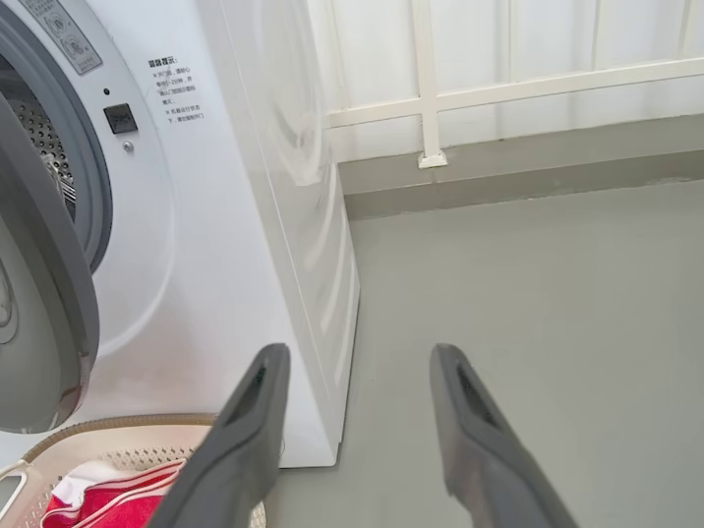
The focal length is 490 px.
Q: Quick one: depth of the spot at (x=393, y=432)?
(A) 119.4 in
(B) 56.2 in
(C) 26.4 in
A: (C) 26.4 in
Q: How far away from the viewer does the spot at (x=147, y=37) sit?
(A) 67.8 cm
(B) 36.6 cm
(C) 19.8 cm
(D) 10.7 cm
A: (B) 36.6 cm
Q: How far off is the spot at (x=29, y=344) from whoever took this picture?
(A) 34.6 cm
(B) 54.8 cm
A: (A) 34.6 cm
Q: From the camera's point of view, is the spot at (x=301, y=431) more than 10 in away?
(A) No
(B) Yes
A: (B) Yes
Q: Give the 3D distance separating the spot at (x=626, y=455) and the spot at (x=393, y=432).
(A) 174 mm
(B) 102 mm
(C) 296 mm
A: (C) 296 mm
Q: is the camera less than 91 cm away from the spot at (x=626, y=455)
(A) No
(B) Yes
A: (B) Yes
